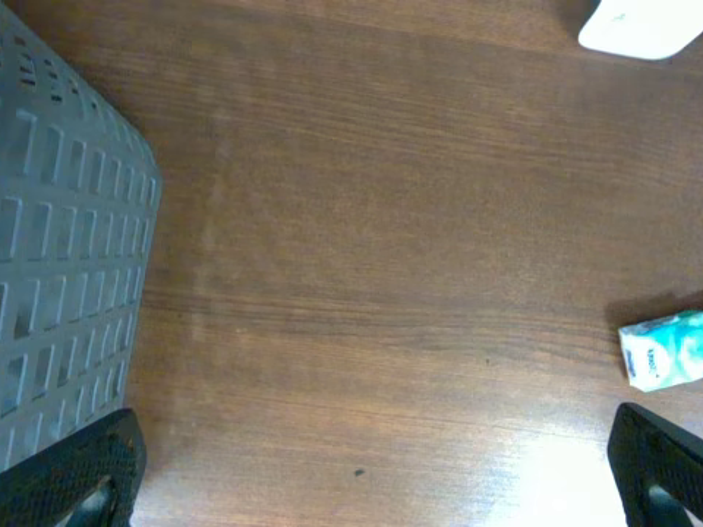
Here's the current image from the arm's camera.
Prompt: How far left or right should I steer the arm to line up with the grey perforated basket at 38,177? (Unit: millimetres) A rough figure will do. Just the number. Positive means left.
Response: 156

Prompt: Please tell me if, in the camera image, the end effector must shift up or down to be aimed at the grey perforated basket at 38,177.
Response: up

Prompt: Where along the depth axis is the grey perforated basket at 38,177, counting from the camera? (Unit: millimetres) A rough figure will do. Just the number.
Response: 215

